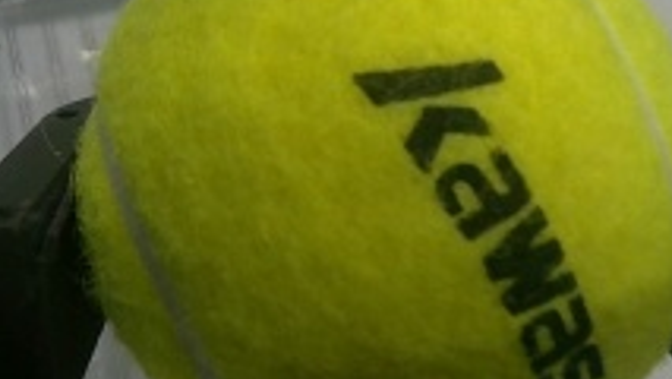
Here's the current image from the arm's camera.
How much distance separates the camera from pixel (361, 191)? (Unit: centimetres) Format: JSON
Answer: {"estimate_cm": 4.2}
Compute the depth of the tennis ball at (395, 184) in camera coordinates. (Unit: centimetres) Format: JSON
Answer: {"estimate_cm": 4.2}
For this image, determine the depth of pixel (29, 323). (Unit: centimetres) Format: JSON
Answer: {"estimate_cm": 7.2}
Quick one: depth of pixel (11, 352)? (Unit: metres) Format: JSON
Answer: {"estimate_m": 0.073}
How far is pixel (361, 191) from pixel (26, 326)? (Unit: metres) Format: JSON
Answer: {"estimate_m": 0.048}
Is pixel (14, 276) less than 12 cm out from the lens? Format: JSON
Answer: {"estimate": true}
